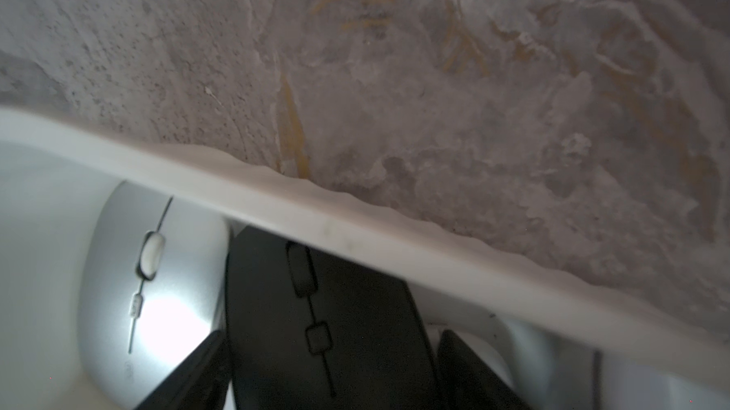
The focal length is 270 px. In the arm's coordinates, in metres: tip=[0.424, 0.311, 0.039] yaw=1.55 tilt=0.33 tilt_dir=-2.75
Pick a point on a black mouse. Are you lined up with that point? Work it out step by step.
Black mouse: pixel (332, 360)
Where the gripper would land: (335, 344)
Offset right in the image ≈ 0.001 m
Offset up in the image ≈ 0.007 m (measured in the arm's xy plane; from this camera angle, the point appears below the landing spot)
Image right, in the arm's axes = (cos(yaw), sin(yaw)) = (cos(1.55), sin(1.55)) = (0.021, 1.000)
Image up, in the arm's axes = (-sin(yaw), cos(yaw)) = (-1.000, 0.021)
Move = offset right × image right + offset up × image up = 0.001 × (0.021, 1.000) + 0.007 × (-1.000, 0.021) = (-0.007, 0.001) m
New position = tip + move = (0.424, 0.311) + (-0.007, 0.001) = (0.417, 0.312) m
Distance to move = √((-0.007)² + 0.001²) = 0.007 m
Lined up (within 0.02 m)? 0.007 < 0.02, so yes
